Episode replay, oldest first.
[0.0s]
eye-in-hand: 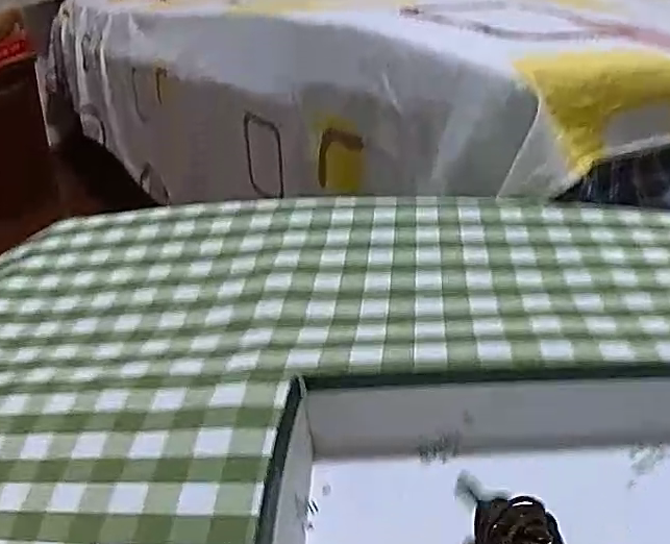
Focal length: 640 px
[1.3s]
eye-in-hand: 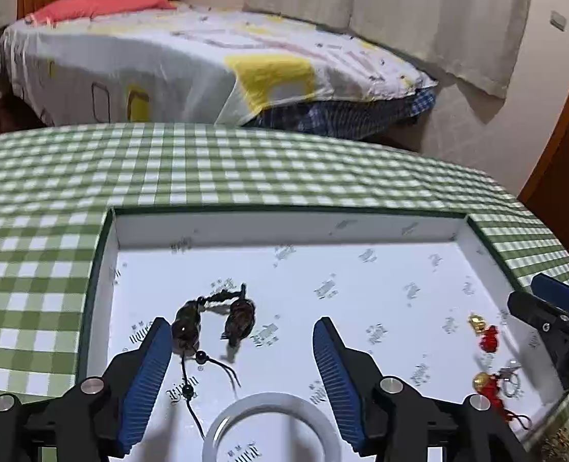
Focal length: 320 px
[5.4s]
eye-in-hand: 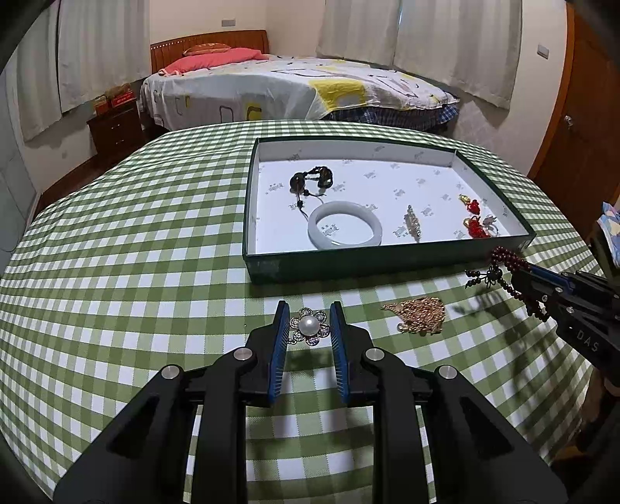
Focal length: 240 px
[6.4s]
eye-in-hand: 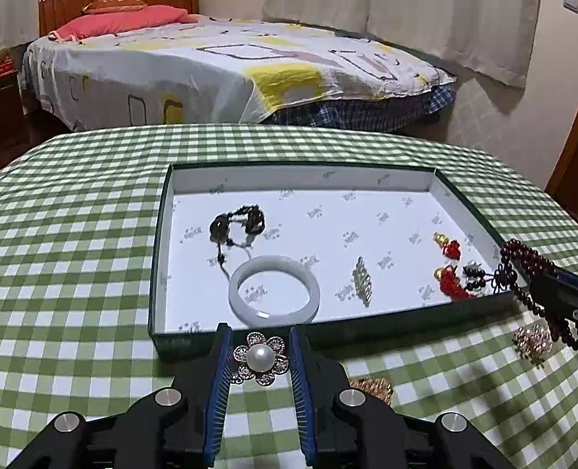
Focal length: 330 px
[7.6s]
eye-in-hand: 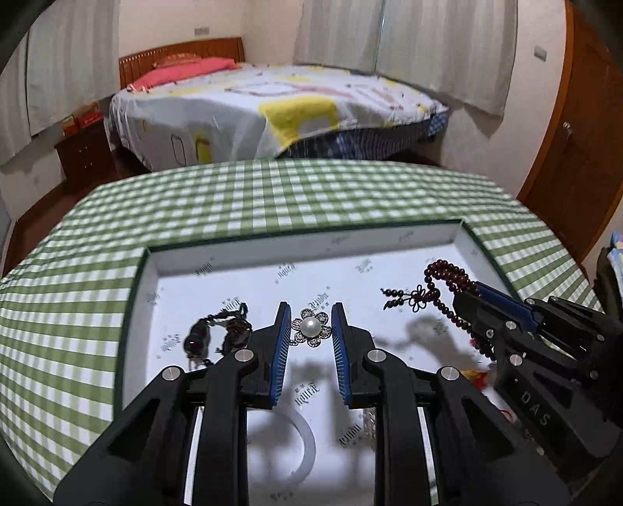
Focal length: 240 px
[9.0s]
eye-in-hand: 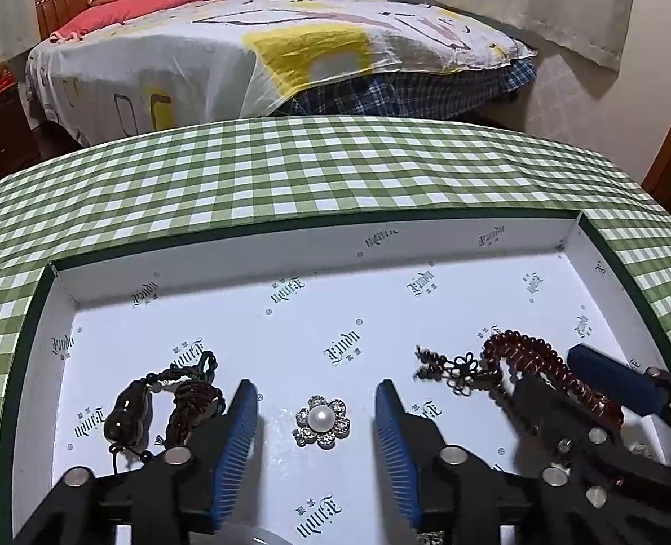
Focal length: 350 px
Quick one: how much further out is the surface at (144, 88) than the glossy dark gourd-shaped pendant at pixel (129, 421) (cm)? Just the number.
36.9
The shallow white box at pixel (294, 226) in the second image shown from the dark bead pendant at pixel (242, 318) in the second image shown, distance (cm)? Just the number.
8.7
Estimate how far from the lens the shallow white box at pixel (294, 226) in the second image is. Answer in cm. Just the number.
23.7
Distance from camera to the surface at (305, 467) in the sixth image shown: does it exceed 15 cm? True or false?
false
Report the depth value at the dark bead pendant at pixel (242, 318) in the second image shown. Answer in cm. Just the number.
17.6
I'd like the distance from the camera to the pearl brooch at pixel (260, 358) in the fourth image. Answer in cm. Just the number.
11.7
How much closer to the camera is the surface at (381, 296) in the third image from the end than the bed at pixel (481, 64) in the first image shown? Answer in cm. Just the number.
20.9
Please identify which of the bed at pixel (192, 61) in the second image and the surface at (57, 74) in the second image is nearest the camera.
bed at pixel (192, 61) in the second image
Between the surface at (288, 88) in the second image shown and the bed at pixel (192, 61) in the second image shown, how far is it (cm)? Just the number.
17.4
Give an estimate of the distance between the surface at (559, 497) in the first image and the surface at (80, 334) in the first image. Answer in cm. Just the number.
27.8
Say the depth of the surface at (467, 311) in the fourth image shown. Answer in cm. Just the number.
23.7
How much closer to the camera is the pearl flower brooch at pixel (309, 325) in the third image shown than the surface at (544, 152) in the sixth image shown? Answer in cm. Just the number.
26.0
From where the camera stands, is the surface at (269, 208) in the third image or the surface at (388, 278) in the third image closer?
surface at (388, 278) in the third image
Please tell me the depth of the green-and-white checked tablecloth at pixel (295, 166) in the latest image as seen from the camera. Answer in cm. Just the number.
28.6
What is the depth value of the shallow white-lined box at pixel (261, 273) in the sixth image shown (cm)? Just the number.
17.5
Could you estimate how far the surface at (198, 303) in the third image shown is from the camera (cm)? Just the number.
16.3
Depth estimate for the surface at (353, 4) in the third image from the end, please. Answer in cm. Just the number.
153.9
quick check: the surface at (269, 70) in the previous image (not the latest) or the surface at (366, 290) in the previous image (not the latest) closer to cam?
surface at (366, 290) in the previous image (not the latest)
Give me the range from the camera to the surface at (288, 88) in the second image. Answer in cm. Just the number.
52.1
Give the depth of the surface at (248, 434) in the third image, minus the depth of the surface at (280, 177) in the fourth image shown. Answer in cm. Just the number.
-25.8
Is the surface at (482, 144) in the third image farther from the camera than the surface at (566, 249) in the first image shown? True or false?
true
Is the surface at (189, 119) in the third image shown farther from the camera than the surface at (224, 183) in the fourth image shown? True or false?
true
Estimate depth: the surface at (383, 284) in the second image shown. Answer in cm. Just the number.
23.5
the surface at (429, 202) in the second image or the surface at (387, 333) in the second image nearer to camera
surface at (387, 333) in the second image
